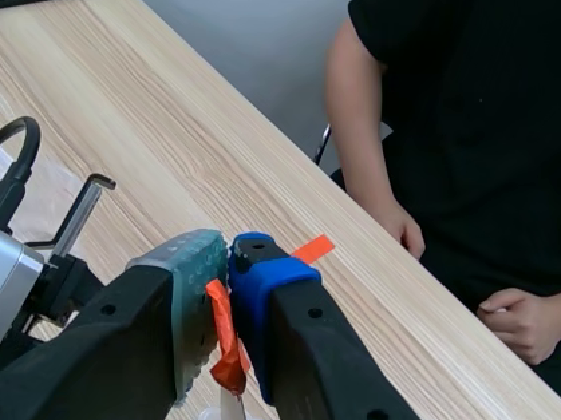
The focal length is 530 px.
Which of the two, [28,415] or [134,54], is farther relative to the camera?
[134,54]

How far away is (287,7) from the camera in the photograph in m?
0.891

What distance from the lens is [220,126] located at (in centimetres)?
61.6

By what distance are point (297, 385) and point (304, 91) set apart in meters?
0.971

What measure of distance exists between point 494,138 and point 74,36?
535mm

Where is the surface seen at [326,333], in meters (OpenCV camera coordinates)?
(0.007, 0.020, 0.083)

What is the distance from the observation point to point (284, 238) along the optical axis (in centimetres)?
53.2

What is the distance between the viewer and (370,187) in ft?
2.347

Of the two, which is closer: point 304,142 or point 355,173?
point 355,173

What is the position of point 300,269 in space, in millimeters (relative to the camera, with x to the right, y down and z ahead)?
(4, 12, 105)

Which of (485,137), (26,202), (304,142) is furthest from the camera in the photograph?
(304,142)

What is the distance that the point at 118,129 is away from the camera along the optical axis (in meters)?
0.580

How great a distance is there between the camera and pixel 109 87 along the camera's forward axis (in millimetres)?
618

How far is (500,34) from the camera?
0.609 m

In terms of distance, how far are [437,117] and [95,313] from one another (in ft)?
2.174

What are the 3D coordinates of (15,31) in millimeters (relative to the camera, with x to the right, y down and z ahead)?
(-323, -218, 645)

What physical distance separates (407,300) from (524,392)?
0.442 feet

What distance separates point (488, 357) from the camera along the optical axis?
0.491 metres

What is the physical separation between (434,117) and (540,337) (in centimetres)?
31.2

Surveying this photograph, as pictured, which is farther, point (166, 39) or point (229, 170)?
point (166, 39)

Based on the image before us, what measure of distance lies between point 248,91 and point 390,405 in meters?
0.989

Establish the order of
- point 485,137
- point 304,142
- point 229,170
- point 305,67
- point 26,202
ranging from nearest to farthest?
point 26,202 → point 229,170 → point 485,137 → point 305,67 → point 304,142

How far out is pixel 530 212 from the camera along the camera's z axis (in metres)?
0.652
